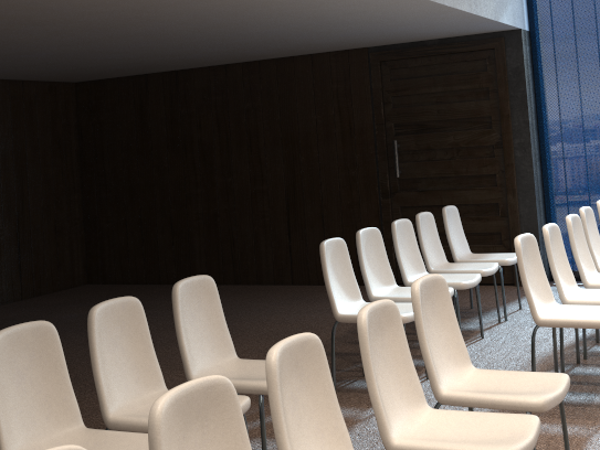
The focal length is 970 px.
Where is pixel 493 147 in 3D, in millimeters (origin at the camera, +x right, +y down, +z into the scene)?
(1884, -765, 9496)

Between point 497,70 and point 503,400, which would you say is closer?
point 503,400

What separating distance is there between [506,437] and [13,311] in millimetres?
7562

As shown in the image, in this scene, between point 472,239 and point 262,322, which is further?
point 472,239

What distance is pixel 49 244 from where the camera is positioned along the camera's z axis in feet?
36.8

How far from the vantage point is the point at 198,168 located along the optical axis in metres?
11.0

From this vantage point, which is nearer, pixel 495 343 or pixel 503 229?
pixel 495 343

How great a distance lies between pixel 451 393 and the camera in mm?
3938

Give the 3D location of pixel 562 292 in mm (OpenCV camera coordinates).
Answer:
(1539, 387, 5839)

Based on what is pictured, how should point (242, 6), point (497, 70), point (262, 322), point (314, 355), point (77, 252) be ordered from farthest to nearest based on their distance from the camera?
point (77, 252) → point (497, 70) → point (262, 322) → point (242, 6) → point (314, 355)

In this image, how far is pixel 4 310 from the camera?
33.3 ft

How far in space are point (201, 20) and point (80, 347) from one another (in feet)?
9.27

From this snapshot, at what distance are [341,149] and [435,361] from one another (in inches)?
244

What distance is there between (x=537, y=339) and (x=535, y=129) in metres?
3.00

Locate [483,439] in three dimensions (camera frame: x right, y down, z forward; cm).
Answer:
(61, 71, 340)

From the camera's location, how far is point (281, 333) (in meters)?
7.92

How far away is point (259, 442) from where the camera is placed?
16.7 feet

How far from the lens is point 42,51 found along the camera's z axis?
817 centimetres

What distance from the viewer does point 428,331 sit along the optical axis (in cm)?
412

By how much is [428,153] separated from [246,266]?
2.43 meters

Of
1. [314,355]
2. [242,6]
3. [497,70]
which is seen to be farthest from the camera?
[497,70]

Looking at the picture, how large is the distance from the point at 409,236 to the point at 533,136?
272cm

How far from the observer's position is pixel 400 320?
3.71m
